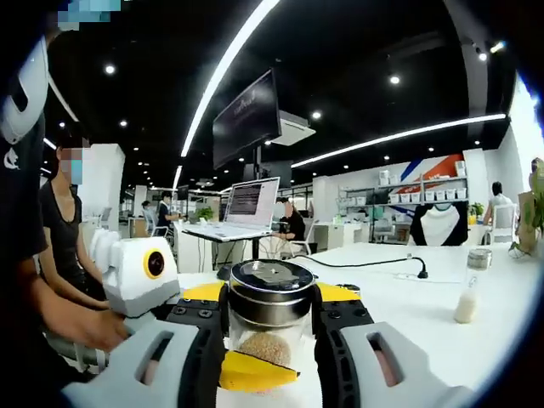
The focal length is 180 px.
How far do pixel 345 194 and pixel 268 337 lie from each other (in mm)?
5984

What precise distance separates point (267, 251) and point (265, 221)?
1566mm

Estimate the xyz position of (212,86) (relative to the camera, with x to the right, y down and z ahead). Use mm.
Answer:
(-738, -1491, 1841)

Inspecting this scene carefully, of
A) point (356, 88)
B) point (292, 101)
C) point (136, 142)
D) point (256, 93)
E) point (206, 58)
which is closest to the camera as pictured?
point (256, 93)

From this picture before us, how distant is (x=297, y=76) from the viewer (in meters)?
2.212

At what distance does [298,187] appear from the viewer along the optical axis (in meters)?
6.052

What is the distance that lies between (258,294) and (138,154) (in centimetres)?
631.9

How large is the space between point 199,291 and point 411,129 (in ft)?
13.232

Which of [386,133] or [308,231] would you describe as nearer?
[308,231]

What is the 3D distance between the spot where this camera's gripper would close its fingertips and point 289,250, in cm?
232.7

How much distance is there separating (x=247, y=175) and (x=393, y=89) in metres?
2.807

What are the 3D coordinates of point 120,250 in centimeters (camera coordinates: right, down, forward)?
(-12.0, 3.7, 10.2)

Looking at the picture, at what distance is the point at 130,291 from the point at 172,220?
3484mm

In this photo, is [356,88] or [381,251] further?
[356,88]

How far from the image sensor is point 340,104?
277.1cm

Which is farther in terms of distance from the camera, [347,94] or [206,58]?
[347,94]

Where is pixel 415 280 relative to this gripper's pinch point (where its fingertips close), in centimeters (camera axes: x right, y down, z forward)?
(39.1, 15.7, 21.4)

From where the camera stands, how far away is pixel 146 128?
331.7 cm

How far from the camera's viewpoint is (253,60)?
1.924 m

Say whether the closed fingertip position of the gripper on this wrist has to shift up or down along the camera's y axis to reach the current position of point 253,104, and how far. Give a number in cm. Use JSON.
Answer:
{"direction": "up", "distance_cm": 51.1}

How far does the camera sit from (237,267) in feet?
0.363

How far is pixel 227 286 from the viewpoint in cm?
10.3

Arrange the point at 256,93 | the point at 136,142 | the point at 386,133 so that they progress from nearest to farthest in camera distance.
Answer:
the point at 256,93 → the point at 386,133 → the point at 136,142

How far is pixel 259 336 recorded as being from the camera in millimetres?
82

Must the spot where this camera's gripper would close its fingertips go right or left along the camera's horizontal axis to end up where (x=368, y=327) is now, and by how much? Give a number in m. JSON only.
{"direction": "right", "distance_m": 0.028}

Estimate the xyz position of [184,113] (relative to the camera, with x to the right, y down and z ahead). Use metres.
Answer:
(-1.742, -1.841, 3.036)

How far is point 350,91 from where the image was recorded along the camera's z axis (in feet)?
7.769
